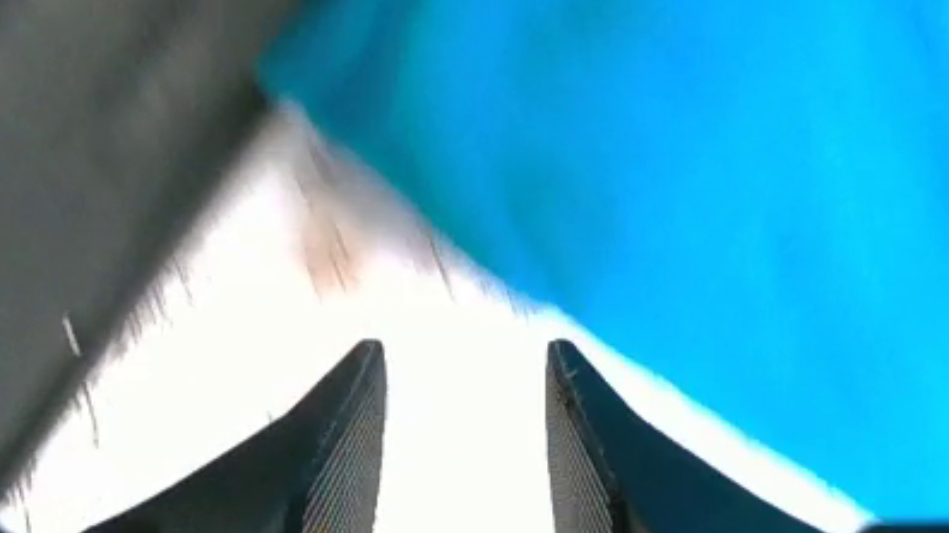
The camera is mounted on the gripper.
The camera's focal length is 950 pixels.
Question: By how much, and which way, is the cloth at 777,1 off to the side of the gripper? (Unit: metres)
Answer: 0.054m to the right.

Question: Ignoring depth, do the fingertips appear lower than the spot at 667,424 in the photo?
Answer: No.

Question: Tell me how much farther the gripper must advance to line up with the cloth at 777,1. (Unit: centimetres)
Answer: About 5.6cm.

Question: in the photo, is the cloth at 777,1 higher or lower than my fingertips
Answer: Higher.

